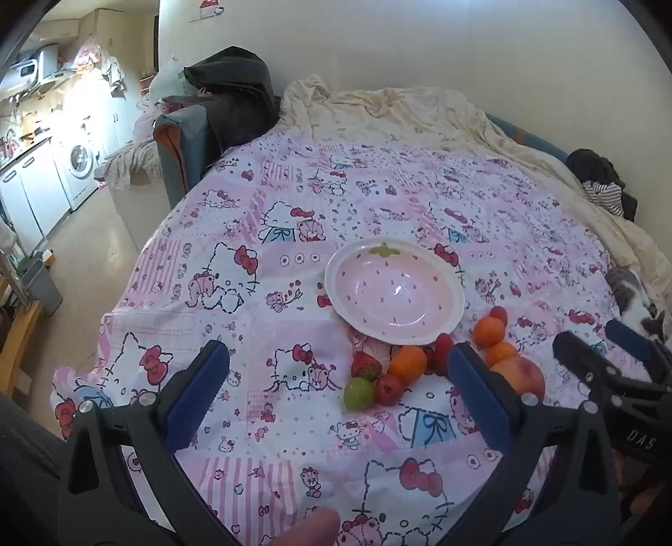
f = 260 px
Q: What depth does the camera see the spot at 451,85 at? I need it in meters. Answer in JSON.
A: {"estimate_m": 1.281}
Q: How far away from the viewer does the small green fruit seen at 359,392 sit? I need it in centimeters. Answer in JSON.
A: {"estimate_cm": 22.5}
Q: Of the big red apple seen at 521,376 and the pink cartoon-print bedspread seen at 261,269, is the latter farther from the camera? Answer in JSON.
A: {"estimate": true}
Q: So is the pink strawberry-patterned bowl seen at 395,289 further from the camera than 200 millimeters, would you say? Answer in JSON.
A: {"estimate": true}
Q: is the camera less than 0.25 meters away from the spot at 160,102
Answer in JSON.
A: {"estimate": false}
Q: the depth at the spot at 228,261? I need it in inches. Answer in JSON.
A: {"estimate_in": 13.9}
